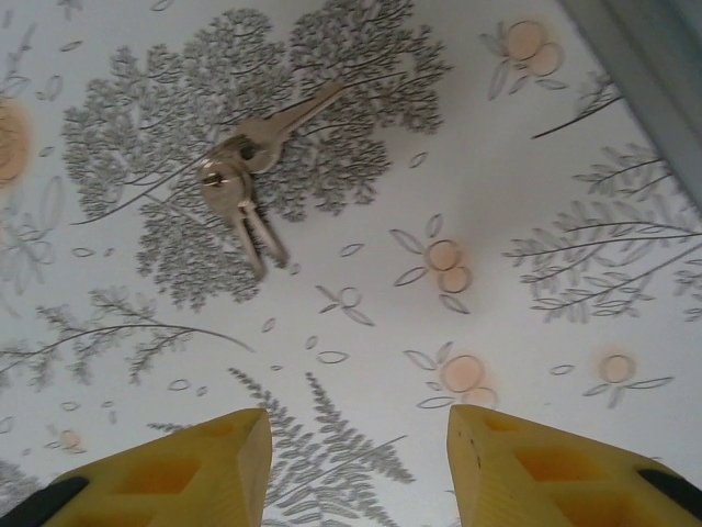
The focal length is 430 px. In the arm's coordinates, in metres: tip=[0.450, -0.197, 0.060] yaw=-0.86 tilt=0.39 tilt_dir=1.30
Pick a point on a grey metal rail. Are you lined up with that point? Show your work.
Grey metal rail: pixel (647, 55)
Where the gripper would land: (387, 360)
Offset right in the picture ≈ 0.069 m
Offset up in the picture ≈ 0.085 m
Picture right, in the arm's axes = (cos(yaw), sin(yaw)) = (cos(-0.86), sin(-0.86)) = (0.652, -0.758)
Picture up, in the arm's axes = (-sin(yaw), cos(yaw)) = (0.758, 0.652)
Move = offset right × picture right + offset up × picture up = 0.069 × (0.652, -0.758) + 0.085 × (0.758, 0.652) = (0.109, 0.003) m
Goal = tip + move = (0.450, -0.197) + (0.109, 0.003) = (0.559, -0.194) m
Distance to move = √(0.109² + 0.003²) = 0.109 m
Lined up (within 0.02 m)? 0.109 ≥ 0.02, so no
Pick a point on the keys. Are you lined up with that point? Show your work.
Keys: pixel (244, 165)
Where the gripper would land: (387, 360)
Offset right in the picture ≈ -0.044 m
Offset up in the picture ≈ 0.061 m
Picture right, in the arm's axes = (cos(yaw), sin(yaw)) = (cos(-0.86), sin(-0.86)) = (0.652, -0.758)
Picture up, in the arm's axes = (-sin(yaw), cos(yaw)) = (0.758, 0.652)
Move = offset right × picture right + offset up × picture up = -0.044 × (0.652, -0.758) + 0.061 × (0.758, 0.652) = (0.018, 0.073) m
Goal = tip + move = (0.450, -0.197) + (0.018, 0.073) = (0.468, -0.124) m
Distance to move = √(0.018² + 0.073²) = 0.075 m
Lined up (within 0.02 m)? 0.075 ≥ 0.02, so no
